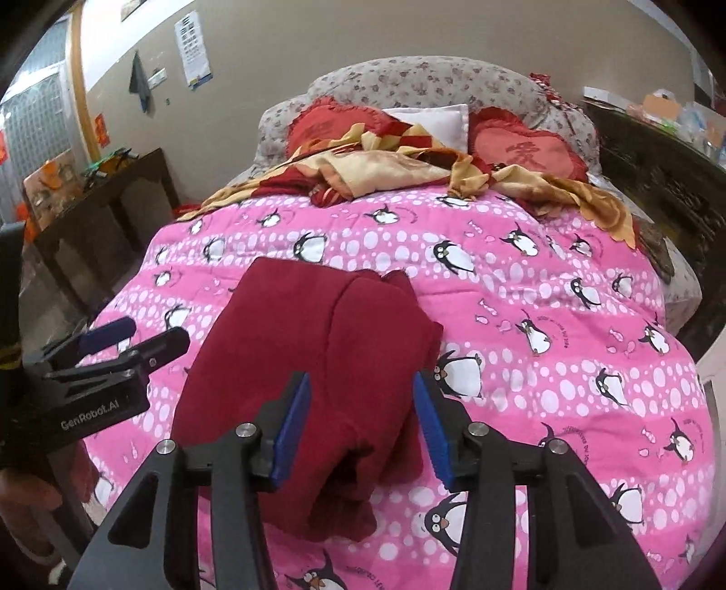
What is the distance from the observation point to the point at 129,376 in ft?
0.293

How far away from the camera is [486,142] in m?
0.711

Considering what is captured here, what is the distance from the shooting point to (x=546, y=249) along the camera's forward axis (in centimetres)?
30.9

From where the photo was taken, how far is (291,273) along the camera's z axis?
28.0 centimetres

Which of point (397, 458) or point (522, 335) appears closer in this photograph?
point (397, 458)

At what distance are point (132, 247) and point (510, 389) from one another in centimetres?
285.6

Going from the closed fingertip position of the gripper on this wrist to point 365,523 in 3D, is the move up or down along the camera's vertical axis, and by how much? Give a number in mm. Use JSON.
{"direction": "down", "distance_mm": 114}

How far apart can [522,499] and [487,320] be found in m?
0.178

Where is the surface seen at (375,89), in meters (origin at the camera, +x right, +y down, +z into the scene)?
(0.037, -0.749, 0.756)

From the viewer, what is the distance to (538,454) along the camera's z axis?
63mm

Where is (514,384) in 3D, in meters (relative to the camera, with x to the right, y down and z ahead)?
(0.145, 0.077, 0.234)

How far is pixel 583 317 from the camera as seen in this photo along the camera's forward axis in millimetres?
260

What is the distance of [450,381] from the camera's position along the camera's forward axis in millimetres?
238

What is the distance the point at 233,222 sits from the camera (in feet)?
1.456

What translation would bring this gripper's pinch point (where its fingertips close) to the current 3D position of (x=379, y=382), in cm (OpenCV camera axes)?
(1.0, 1.8, 6.3)

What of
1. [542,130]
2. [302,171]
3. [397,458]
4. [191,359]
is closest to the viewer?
[397,458]

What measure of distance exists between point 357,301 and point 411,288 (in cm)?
6.5

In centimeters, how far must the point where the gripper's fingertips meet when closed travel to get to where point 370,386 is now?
6.4

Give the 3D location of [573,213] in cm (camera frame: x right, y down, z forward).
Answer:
(39.9, -17.6, 40.1)

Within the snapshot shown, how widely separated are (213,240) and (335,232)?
0.238 meters

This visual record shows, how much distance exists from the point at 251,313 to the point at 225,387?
0.074 m

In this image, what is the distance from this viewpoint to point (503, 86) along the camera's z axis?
0.650 meters

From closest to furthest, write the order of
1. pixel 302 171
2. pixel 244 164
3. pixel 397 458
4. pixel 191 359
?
pixel 397 458
pixel 191 359
pixel 302 171
pixel 244 164

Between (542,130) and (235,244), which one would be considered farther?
(542,130)

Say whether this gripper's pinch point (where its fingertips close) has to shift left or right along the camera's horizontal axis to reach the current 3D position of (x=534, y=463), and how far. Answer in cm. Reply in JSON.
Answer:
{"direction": "right", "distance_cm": 4.8}

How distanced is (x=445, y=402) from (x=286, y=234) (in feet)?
1.164

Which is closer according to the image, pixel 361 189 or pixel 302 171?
pixel 361 189
